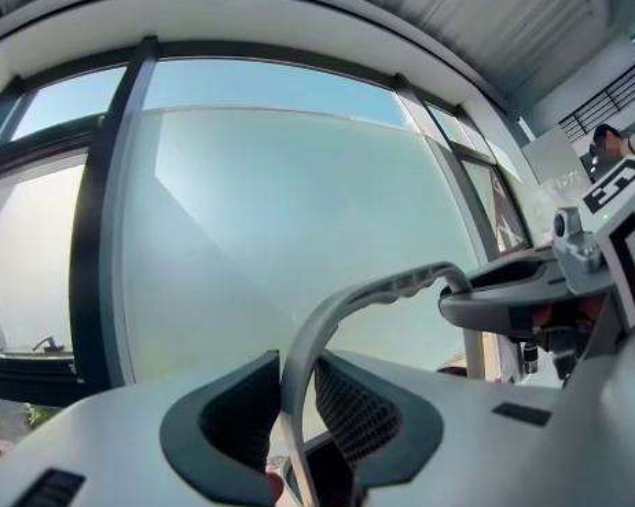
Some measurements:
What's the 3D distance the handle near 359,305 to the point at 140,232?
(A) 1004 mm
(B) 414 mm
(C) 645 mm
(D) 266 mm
(C)
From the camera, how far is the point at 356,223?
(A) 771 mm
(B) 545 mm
(A)
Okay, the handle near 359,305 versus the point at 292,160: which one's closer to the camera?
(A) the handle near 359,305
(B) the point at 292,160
(A)
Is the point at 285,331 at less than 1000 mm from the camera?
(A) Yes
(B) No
(A)
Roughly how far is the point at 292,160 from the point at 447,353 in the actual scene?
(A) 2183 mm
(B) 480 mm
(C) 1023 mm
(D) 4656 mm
(C)
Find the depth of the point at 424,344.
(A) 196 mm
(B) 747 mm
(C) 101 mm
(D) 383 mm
(B)
